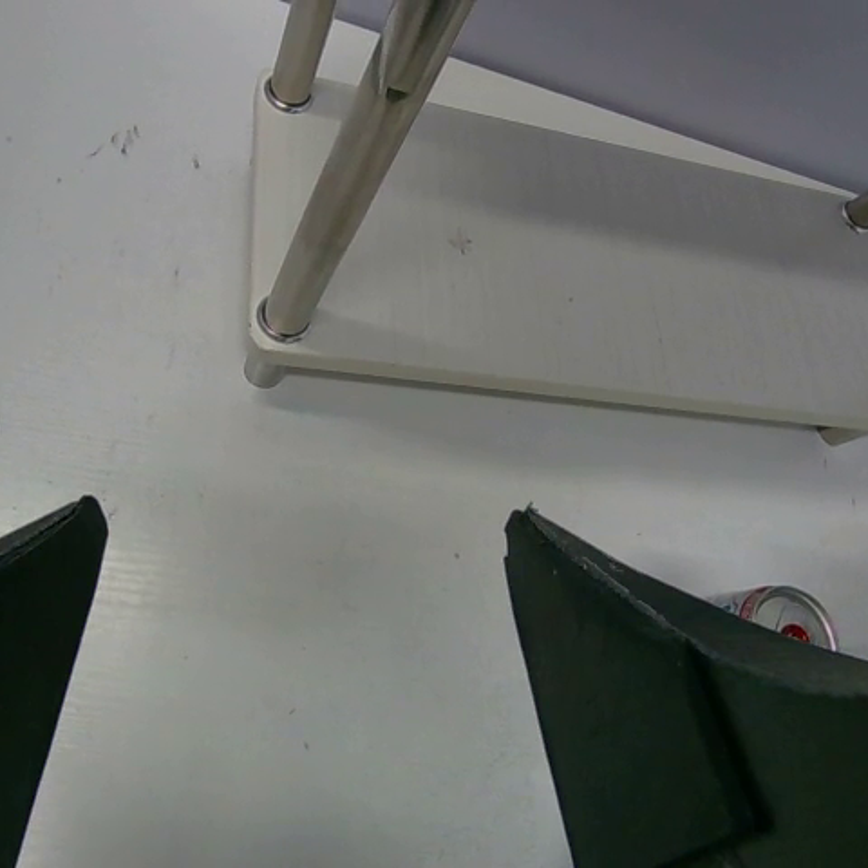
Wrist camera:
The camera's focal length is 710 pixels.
From the end effector fingertips to the can seen at 785,610 it is twenty-nine centimetres.
